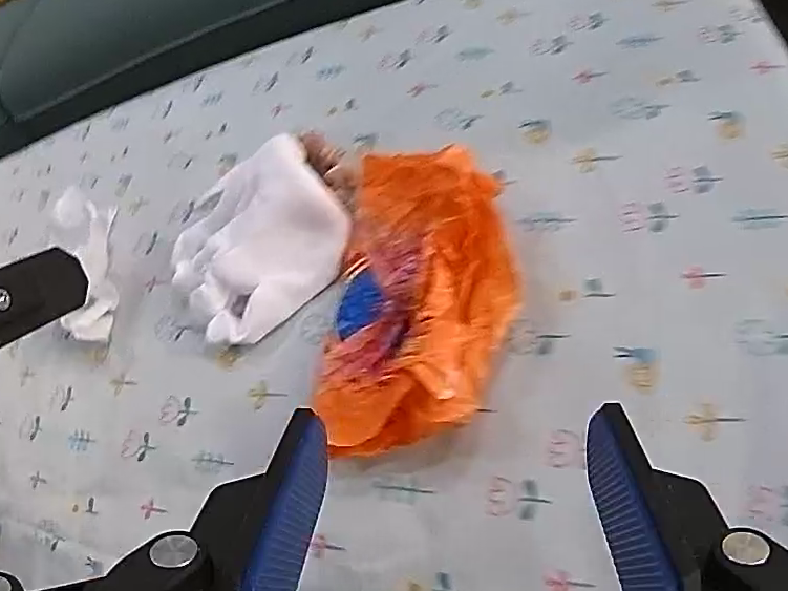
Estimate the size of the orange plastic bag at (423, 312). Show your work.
Physical span ≈ 12.8 cm
Edges: (396, 447), (458, 147)
Span in the image = √((458 - 396)² + (447 - 147)²) = 306 px
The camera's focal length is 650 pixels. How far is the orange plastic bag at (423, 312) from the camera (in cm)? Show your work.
Distance = focal length · physical span / span in the image = 650 · 12.8 / 306 = 27.2 cm
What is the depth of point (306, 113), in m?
0.39
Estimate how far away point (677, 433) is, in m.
0.23
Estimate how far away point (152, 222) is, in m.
0.39
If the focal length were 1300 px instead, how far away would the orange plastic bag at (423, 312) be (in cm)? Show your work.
Distance = focal length · physical span / span in the image = 1300 · 12.8 / 306 = 54.4 cm
